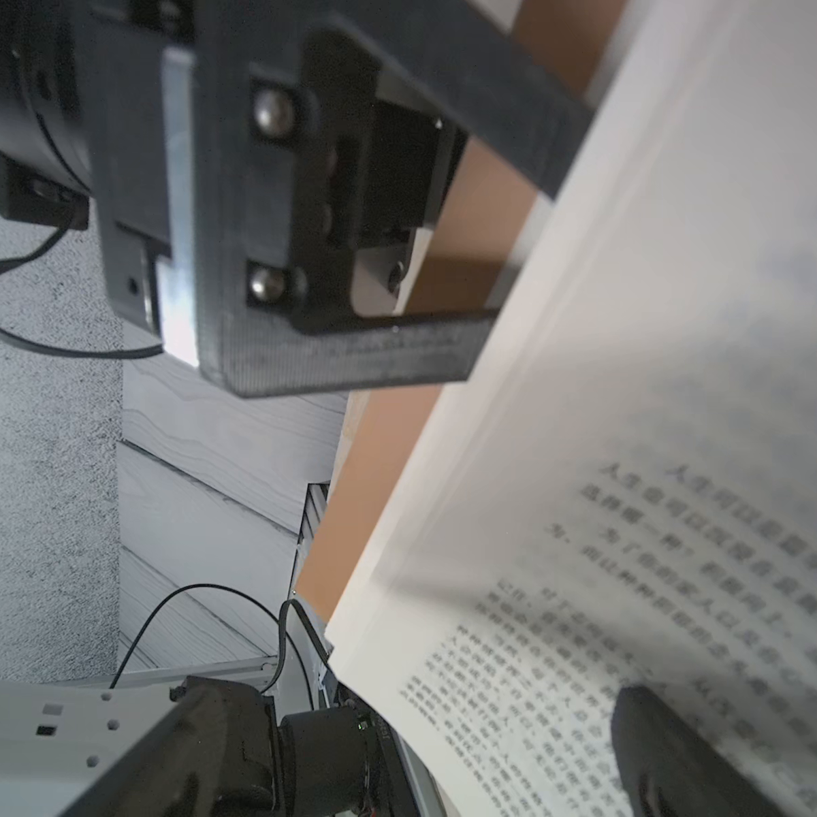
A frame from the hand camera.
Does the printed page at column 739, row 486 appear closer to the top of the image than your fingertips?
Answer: yes
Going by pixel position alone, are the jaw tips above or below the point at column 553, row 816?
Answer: above
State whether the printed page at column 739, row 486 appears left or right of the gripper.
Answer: right
